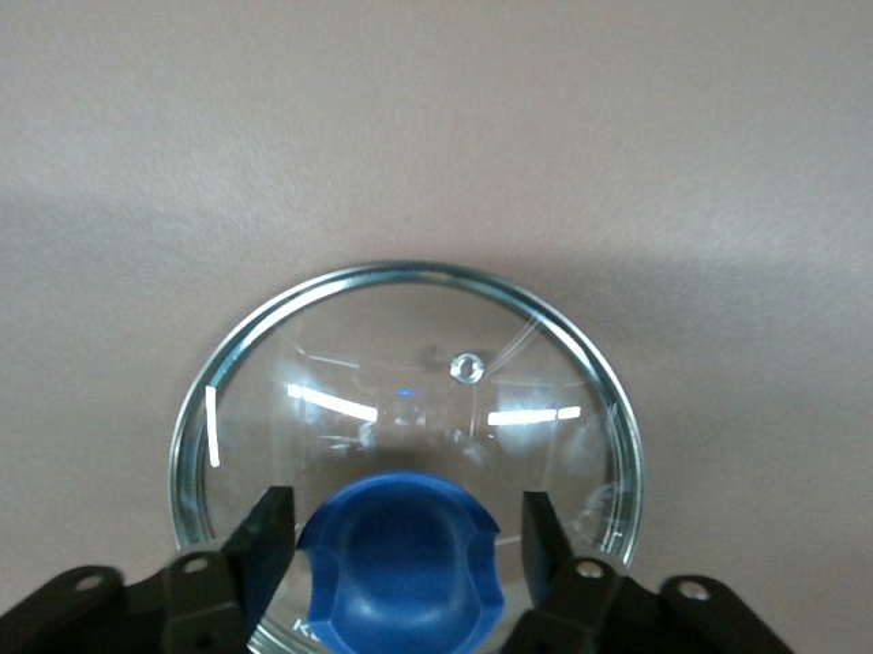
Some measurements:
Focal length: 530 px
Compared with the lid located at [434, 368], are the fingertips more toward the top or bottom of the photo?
Bottom
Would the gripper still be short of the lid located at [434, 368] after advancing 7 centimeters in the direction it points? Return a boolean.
False
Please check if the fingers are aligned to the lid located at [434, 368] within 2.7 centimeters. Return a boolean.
False
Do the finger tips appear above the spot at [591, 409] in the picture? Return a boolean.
False
